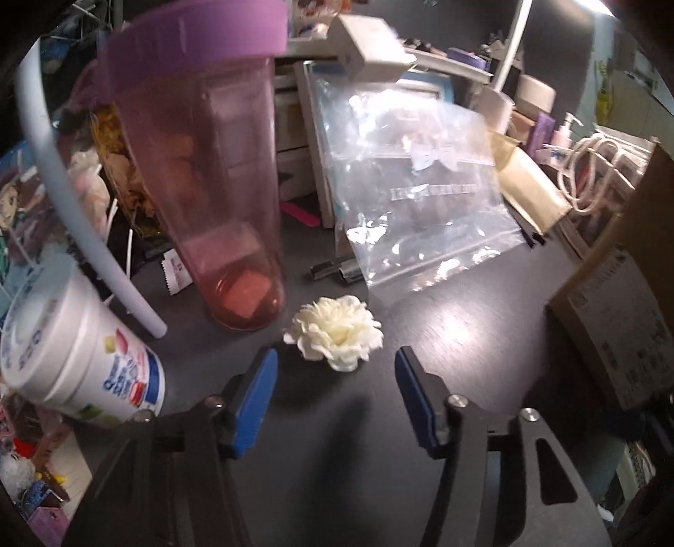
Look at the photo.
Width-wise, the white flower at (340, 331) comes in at 4 centimeters.
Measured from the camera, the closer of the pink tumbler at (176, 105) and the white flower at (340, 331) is the pink tumbler.
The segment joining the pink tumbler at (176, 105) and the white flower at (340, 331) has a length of 12 centimeters.
